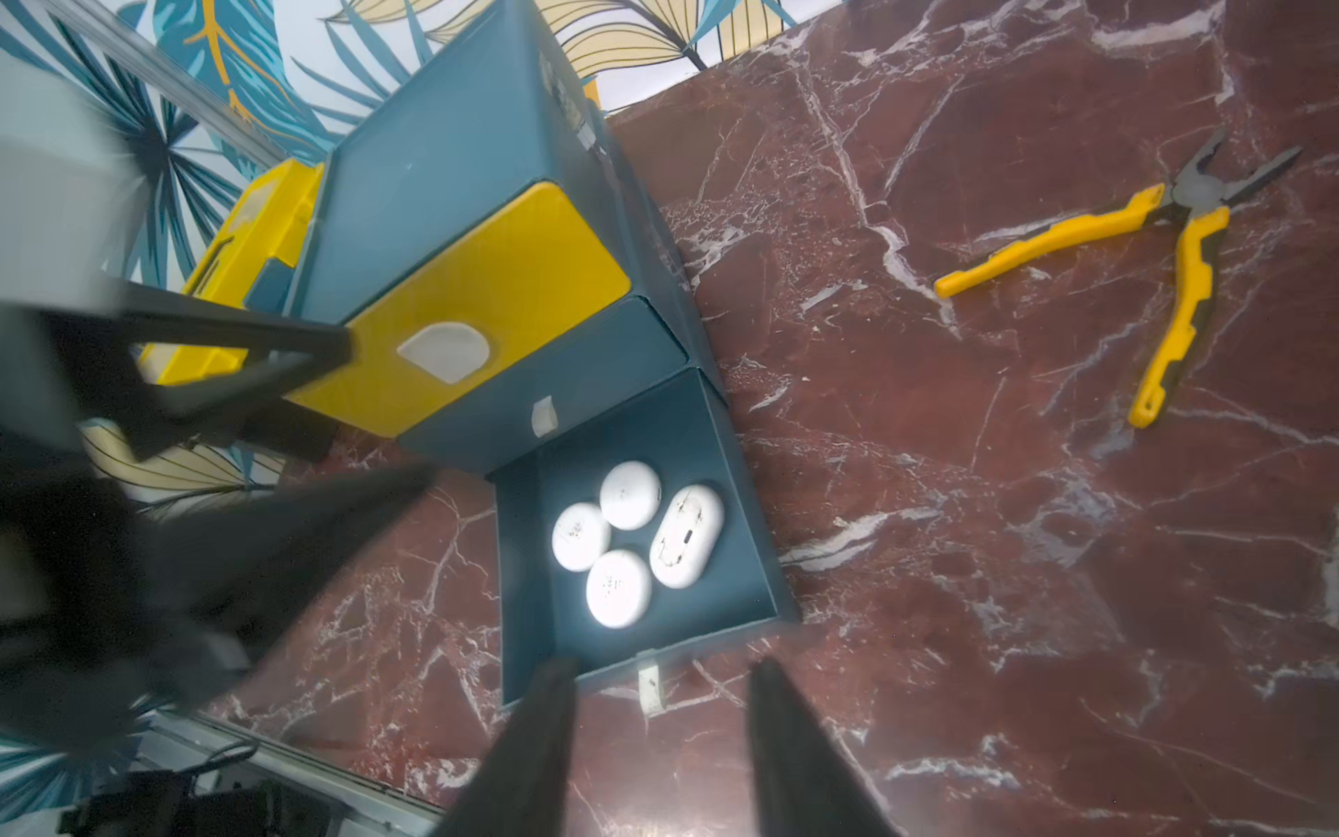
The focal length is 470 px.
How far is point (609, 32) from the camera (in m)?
0.572
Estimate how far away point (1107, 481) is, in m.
0.247
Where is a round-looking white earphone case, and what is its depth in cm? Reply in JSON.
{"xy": [621, 573], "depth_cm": 33.7}
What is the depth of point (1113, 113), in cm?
31.9
